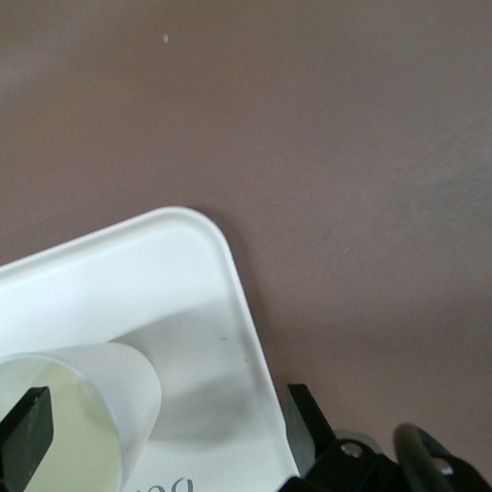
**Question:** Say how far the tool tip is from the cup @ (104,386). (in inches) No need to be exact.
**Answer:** The cup @ (104,386) is 1 inch away.

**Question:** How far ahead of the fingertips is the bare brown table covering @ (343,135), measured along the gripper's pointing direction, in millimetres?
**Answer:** 66 millimetres.

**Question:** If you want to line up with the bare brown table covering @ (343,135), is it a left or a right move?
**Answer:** Going by the photo, right.

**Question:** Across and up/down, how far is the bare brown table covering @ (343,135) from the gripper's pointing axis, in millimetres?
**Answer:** Move the gripper 93 millimetres to the right and 114 millimetres up.

